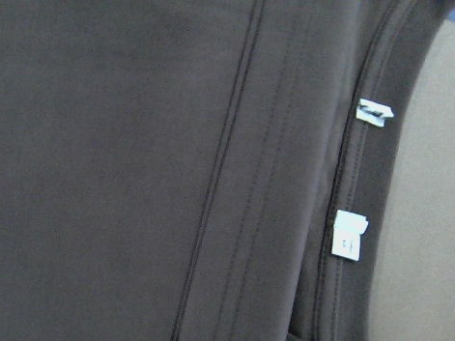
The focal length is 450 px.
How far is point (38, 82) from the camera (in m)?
0.186
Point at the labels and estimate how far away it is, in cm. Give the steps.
Pixel: (350, 236)
Edge pixels: (341, 257), (353, 213)
Size in the image = √((353 - 341)² + (257 - 213)²) = 46 px
Actual size ≈ 1.9 cm
Distance = focal length · actual size / size in the image = 450 · 1.9 / 46 = 18.6 cm
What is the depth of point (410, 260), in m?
0.187
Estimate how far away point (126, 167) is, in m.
0.184
